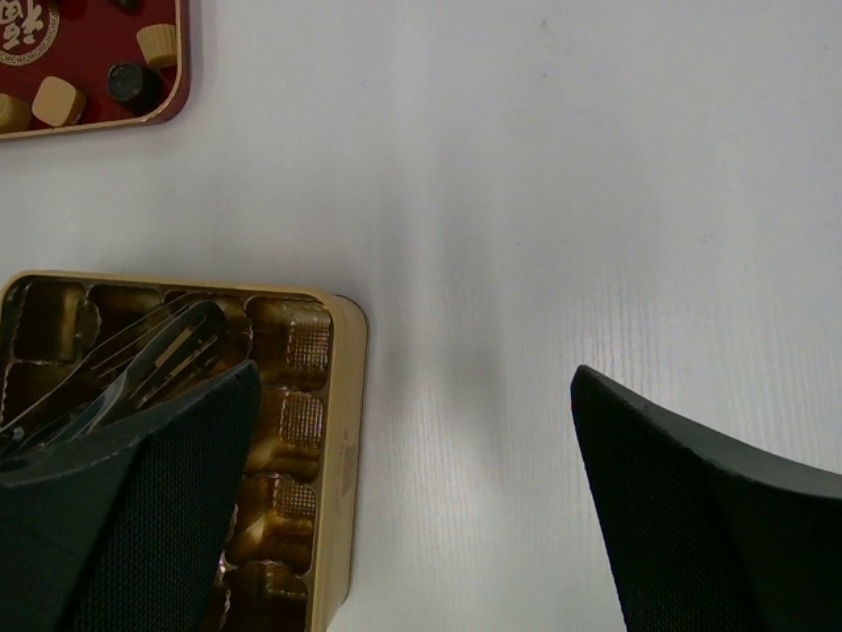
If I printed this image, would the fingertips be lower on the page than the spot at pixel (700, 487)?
No.
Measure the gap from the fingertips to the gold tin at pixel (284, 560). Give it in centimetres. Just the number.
15.2
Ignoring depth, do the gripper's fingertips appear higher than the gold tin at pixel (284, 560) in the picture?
Yes.
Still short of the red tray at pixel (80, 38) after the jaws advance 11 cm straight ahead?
Yes.
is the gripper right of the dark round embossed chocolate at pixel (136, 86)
Yes.
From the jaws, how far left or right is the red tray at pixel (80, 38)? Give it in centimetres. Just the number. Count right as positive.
-21.0
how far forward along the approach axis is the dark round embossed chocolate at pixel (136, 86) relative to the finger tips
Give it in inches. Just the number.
8.1
